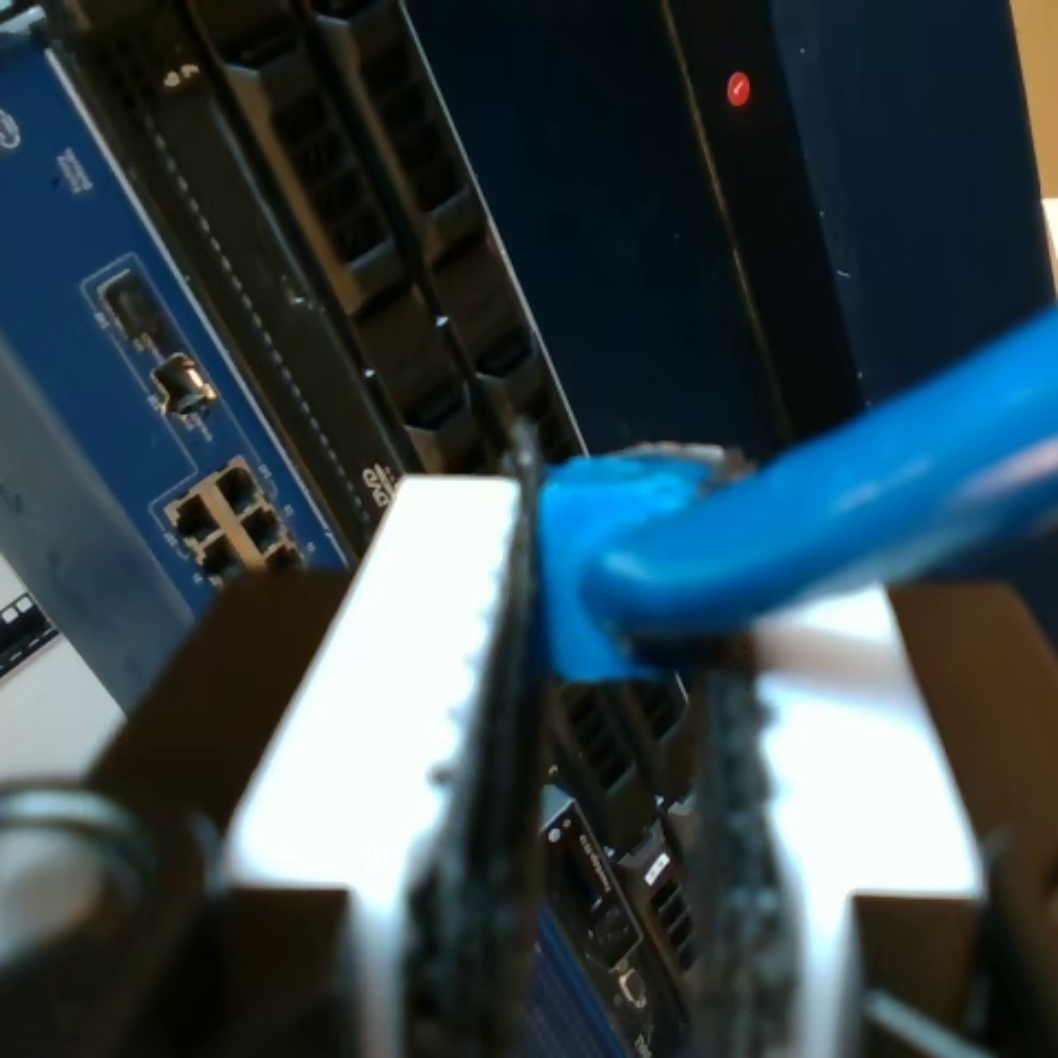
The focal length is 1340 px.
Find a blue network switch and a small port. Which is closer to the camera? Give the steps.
Blue network switch: at (58, 254), depth ~ 31.6 cm
Small port: at (239, 490), depth ~ 36.4 cm
Depths: 31.6 < 36.4
Closer: blue network switch
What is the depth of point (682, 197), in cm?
45.2
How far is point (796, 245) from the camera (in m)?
0.497
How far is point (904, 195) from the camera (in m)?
0.466
